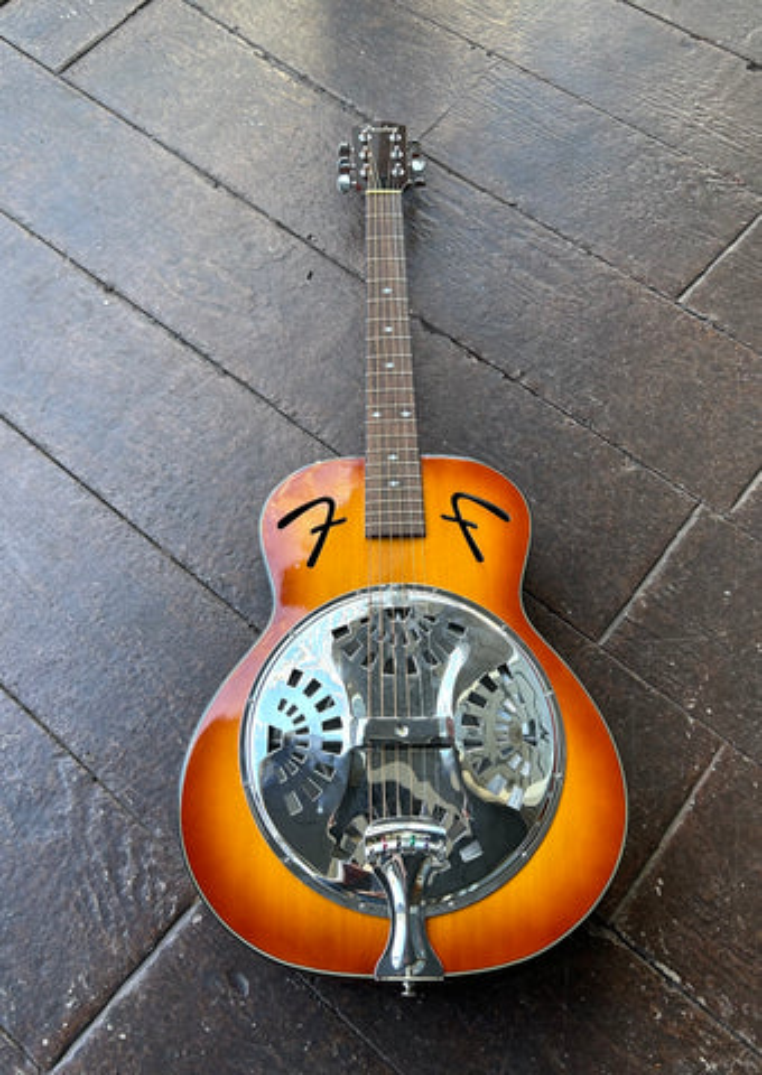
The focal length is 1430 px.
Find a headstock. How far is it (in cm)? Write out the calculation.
Pixel: (379, 160)
Edge pixels: (339, 164), (422, 157)
Size in the image = √((422 − 339)² + (164 − 157)²) = 83 px
Real size ≈ 11.0 cm
Distance = focal length × real size / size in the image = 1430 × 11.0 / 83 = 189.5 cm
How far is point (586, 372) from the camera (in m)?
1.91
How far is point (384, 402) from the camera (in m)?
1.71
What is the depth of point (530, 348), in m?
1.93
